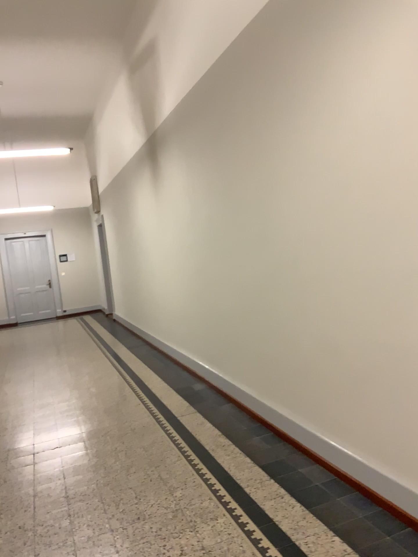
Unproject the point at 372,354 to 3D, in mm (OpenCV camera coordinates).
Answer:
(864, 433, 2447)

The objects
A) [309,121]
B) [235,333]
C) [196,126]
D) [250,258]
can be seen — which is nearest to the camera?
[309,121]

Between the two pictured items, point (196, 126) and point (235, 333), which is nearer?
point (235, 333)

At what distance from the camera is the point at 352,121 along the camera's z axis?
2.38m

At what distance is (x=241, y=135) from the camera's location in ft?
11.8

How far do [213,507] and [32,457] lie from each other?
170 cm

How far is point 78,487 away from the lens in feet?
9.98

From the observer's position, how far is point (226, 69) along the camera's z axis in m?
3.72

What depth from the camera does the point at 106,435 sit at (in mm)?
3869

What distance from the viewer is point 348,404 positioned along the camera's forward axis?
106 inches

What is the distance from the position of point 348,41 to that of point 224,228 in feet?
6.69

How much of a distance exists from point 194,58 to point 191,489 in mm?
3635

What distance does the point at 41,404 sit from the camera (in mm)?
4836

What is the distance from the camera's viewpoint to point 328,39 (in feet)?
8.19

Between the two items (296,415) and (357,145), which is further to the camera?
(296,415)

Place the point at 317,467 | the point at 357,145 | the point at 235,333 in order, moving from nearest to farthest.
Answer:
the point at 357,145, the point at 317,467, the point at 235,333

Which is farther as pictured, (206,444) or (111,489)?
(206,444)

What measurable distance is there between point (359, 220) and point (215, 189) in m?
2.00

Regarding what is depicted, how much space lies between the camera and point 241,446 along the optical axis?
3373mm

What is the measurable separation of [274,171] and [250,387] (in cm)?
187

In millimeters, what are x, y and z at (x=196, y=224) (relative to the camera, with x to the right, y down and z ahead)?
(-126, -504, 4848)

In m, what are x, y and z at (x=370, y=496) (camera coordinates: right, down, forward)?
(0.89, 1.23, 2.56)

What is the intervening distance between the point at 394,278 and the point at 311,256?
28.1 inches
